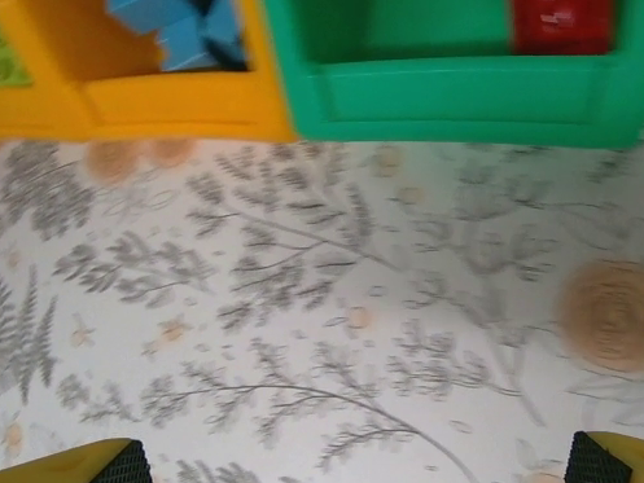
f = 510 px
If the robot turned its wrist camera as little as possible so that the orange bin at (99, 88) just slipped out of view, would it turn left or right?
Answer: right
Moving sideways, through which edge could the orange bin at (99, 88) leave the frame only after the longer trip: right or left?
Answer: right
